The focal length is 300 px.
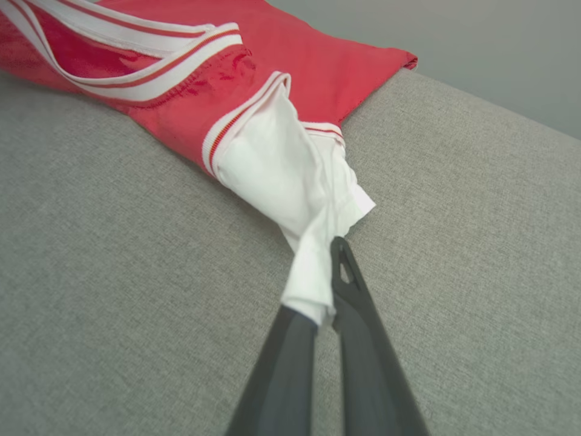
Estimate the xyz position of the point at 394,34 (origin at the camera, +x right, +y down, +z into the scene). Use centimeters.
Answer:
(17.1, -30.1, 47.0)

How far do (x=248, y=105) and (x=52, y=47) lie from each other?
17.0 centimetres

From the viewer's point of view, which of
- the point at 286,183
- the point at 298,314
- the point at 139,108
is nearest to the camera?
the point at 298,314

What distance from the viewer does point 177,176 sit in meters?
0.21

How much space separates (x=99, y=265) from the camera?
0.605ft

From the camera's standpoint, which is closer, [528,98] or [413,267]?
[413,267]

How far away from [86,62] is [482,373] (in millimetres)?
326

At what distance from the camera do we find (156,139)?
9.04 inches

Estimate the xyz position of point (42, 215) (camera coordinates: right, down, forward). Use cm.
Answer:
(-16.0, -0.1, 20.2)

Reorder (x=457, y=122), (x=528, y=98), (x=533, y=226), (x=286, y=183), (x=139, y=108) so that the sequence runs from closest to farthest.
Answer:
(x=286, y=183)
(x=533, y=226)
(x=139, y=108)
(x=457, y=122)
(x=528, y=98)

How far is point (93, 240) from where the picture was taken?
0.19 meters

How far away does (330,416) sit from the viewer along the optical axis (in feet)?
0.47

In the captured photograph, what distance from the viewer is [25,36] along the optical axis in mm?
218

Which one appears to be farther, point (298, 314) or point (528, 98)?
point (528, 98)

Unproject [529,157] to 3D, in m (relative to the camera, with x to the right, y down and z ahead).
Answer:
(0.204, -0.051, 0.234)

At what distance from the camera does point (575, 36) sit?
1.076 feet

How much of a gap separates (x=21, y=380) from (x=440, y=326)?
8.81 inches

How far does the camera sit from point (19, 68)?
240mm

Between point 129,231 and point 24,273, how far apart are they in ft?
0.21

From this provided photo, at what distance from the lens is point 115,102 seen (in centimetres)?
23.4

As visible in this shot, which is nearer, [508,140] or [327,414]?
[327,414]

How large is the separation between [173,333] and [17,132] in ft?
0.68

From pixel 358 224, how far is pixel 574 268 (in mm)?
148
